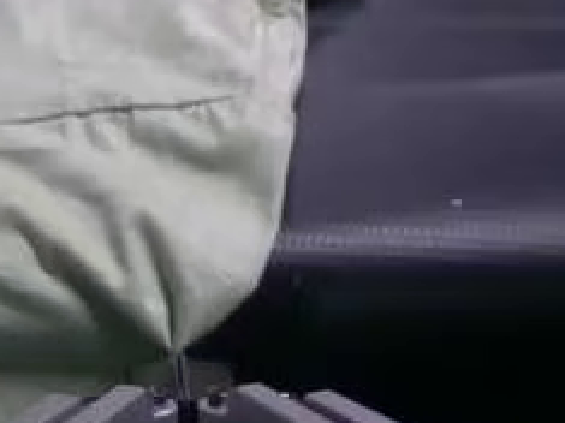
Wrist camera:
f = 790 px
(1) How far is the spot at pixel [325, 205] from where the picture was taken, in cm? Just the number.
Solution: 25.3
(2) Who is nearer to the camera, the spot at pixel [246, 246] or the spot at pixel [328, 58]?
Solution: spot at pixel [246, 246]
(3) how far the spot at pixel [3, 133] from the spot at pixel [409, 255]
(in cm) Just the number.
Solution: 13.5
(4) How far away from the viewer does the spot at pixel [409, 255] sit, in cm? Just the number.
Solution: 24.6
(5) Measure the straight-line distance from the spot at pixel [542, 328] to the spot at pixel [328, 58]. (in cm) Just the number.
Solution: 12.4
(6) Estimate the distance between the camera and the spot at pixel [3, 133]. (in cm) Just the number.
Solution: 25.2
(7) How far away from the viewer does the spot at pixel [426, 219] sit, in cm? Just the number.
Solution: 25.3
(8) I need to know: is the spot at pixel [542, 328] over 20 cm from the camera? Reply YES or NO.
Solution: YES
